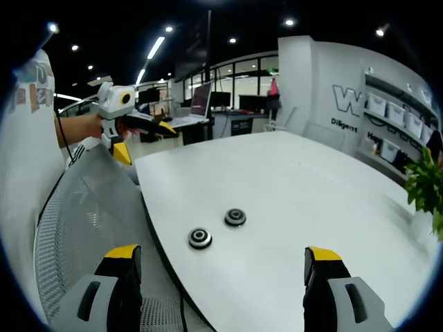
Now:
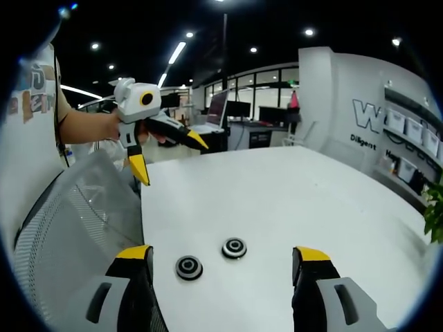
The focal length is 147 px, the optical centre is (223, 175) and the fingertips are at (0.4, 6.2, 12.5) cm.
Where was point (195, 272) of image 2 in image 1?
[206, 240]
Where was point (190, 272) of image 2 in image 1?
[202, 241]
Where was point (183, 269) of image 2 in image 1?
[195, 239]
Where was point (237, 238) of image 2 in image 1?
[236, 208]
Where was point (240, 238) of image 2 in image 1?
[239, 209]
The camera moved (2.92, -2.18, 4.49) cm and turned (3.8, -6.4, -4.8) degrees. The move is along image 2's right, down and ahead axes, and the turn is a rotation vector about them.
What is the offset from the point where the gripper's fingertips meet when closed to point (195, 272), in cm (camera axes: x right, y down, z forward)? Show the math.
Same point in image 1: (206, 240)
Lens distortion: too large to triangulate
Depth ≈ 18.6 cm
Right of the camera ≈ -4.3 cm
Down from the camera ≈ 14.9 cm
Offset = (right, down, depth) - fingertips = (-4.3, 14.9, 18.6) - (0.4, 6.2, 12.5) = (-4.7, 8.7, 6.1) cm
Would the fingertips close on that exact spot? no
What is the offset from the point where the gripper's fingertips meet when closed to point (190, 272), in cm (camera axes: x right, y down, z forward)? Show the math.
Same point in image 1: (202, 241)
Lens distortion: too large to triangulate
Depth ≈ 18.4 cm
Right of the camera ≈ -5.0 cm
Down from the camera ≈ 14.8 cm
Offset = (right, down, depth) - fingertips = (-5.0, 14.8, 18.4) - (0.4, 6.2, 12.5) = (-5.4, 8.6, 5.9) cm
Would the fingertips close on that exact spot? no
